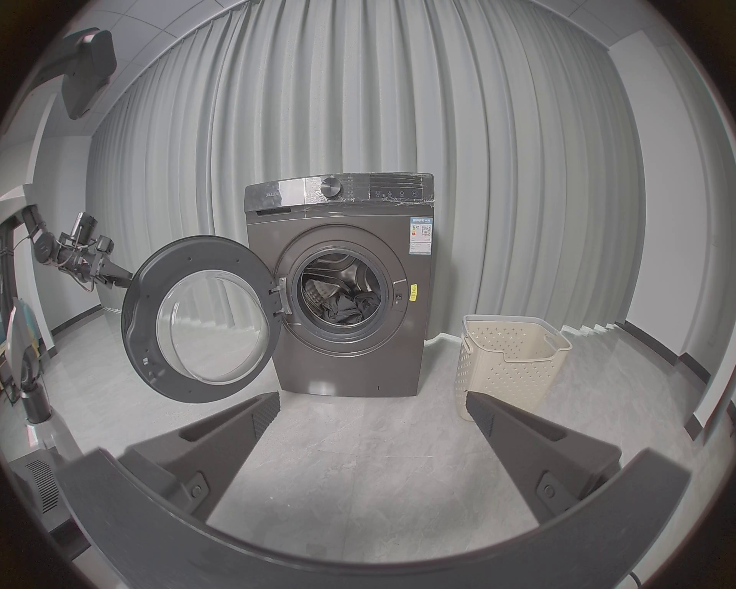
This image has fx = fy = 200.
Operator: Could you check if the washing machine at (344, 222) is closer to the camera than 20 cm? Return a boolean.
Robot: false
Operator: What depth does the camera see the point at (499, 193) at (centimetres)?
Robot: The point at (499, 193) sits 90.2 cm from the camera.
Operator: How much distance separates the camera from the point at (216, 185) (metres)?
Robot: The range from the camera to the point at (216, 185) is 0.988 m.
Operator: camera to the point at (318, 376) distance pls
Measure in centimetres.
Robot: The point at (318, 376) sits 75.6 cm from the camera.
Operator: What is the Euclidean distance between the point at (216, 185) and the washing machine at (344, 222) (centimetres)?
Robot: The 3D distance between the point at (216, 185) and the washing machine at (344, 222) comes to 111.4 cm.
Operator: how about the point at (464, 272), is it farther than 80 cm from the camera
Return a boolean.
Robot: true
